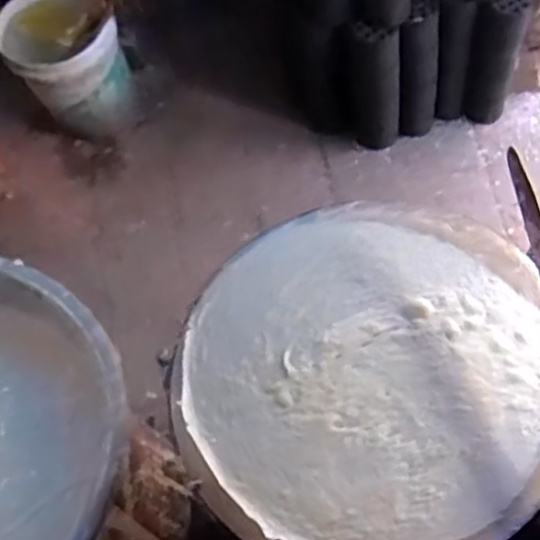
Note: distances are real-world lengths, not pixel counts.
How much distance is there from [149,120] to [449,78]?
776mm

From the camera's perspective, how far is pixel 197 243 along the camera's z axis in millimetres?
1786

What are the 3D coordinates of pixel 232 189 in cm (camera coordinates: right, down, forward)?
(-8.5, -19.6, 184.4)

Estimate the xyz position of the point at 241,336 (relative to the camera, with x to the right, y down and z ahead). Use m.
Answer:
(-0.025, 0.066, 0.649)

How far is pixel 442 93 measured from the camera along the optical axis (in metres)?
1.744

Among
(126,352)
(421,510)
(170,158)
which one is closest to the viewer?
(421,510)

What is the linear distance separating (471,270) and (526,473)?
205mm

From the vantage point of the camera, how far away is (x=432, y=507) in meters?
0.534

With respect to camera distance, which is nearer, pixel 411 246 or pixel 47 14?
pixel 411 246

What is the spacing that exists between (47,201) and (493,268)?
1.472 metres

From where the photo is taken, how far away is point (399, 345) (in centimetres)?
61.0

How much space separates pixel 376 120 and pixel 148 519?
1.138 metres

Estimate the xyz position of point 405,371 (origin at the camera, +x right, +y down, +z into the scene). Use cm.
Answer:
(12.3, 9.2, 59.0)

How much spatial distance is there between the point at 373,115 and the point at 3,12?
0.883 metres

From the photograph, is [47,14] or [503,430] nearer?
[503,430]

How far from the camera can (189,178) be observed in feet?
6.101

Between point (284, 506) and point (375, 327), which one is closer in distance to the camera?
point (284, 506)

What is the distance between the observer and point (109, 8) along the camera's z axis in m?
1.782

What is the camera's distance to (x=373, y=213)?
70.2cm

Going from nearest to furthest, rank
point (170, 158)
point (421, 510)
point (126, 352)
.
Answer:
point (421, 510) < point (126, 352) < point (170, 158)

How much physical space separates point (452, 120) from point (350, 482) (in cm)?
145.1

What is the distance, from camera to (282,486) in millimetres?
567

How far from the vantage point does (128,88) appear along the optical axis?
186.6 cm
